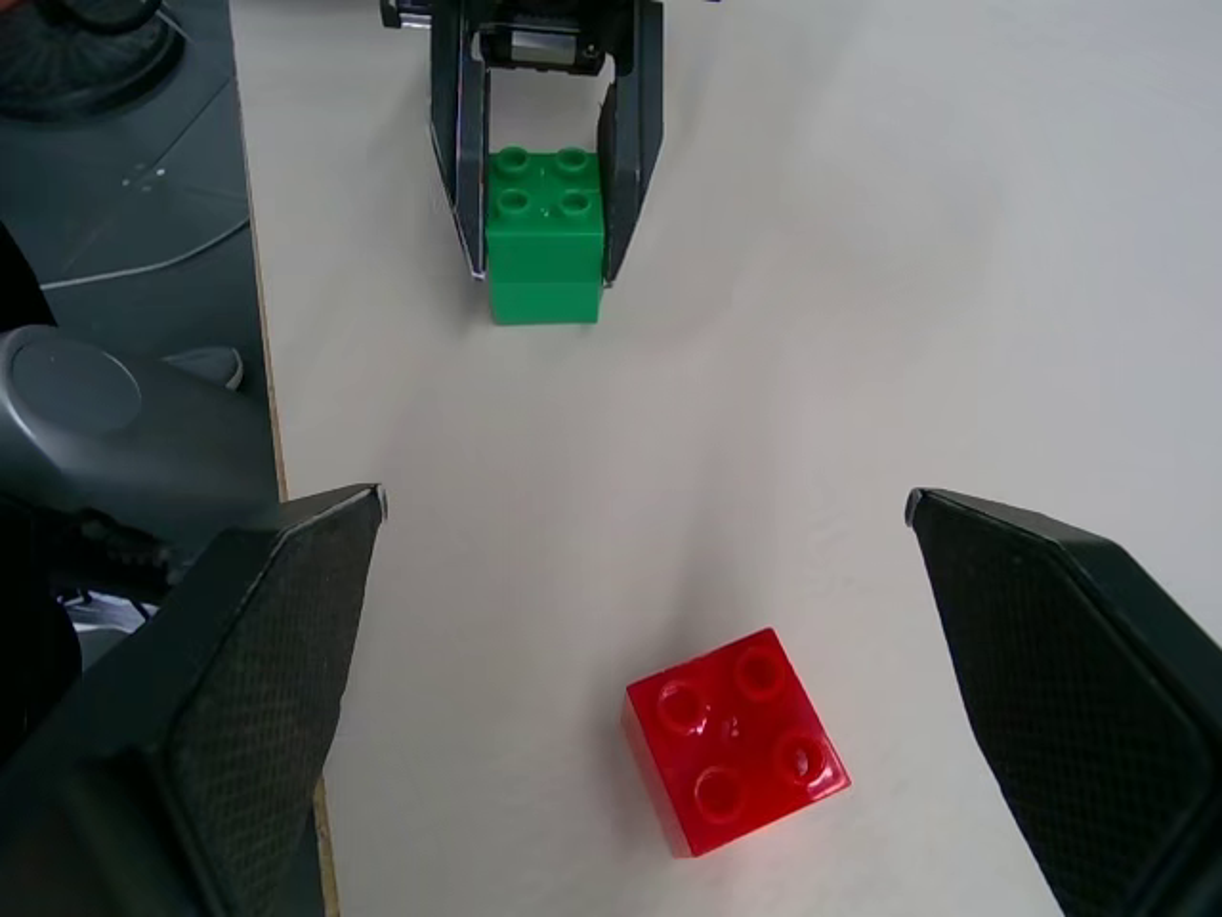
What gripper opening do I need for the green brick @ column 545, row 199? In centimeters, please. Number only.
2.8

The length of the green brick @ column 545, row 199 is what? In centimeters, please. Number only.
4.4

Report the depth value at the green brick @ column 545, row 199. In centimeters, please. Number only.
19.0

